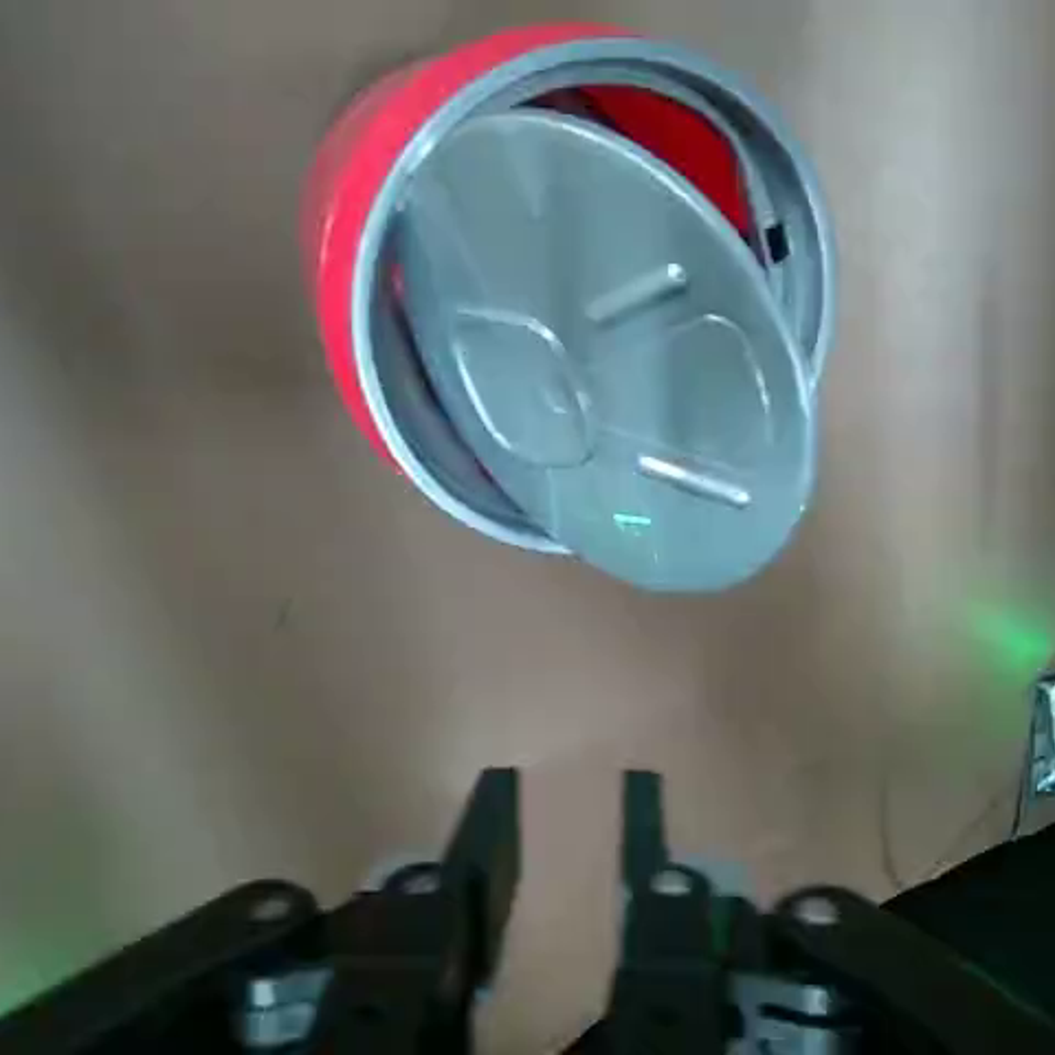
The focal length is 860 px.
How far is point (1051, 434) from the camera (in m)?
0.65
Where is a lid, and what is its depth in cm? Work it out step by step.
Location: (612, 357)
Edges: (448, 138), (770, 558)
Size in pixels = √((770 − 448)² + (558 − 138)²) = 529 px
Actual size ≈ 15.2 cm
Distance = focal length × actual size / size in pixels = 860 × 15.2 / 529 = 24.7 cm
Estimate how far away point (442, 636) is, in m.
0.54
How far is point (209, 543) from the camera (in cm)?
46.3
